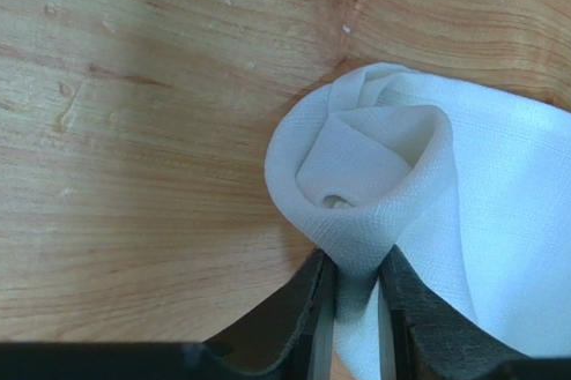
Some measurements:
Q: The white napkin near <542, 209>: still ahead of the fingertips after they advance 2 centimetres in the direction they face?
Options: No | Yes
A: Yes
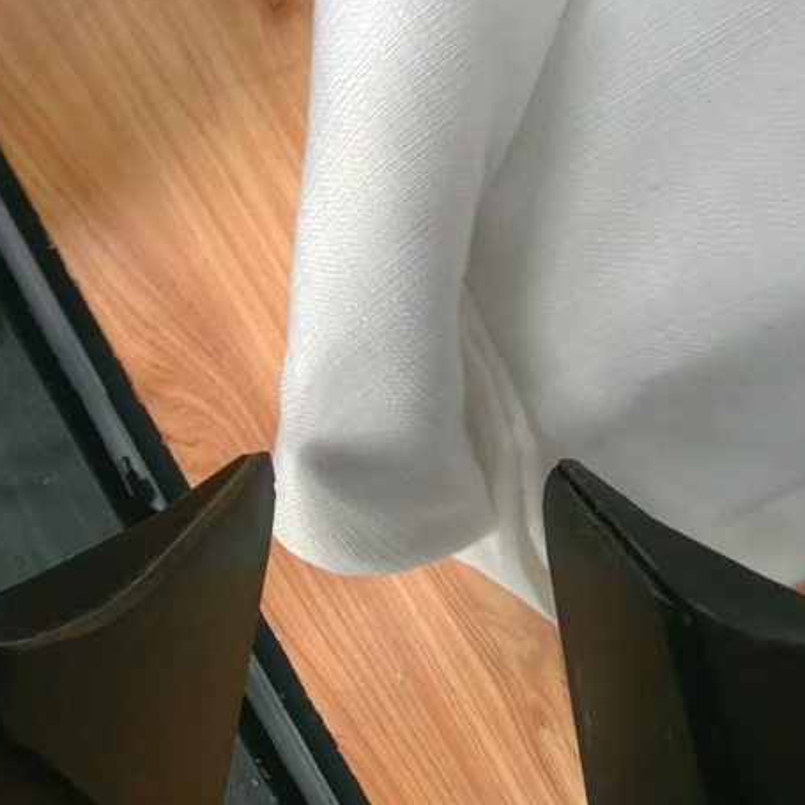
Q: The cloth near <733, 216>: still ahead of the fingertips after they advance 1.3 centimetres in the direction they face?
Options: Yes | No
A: Yes
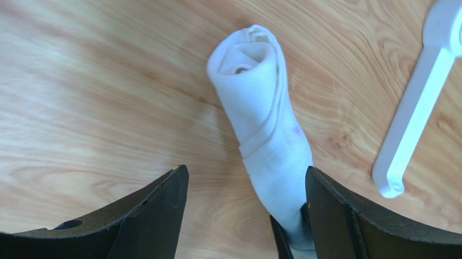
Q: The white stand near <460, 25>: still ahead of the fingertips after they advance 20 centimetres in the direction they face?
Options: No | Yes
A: No
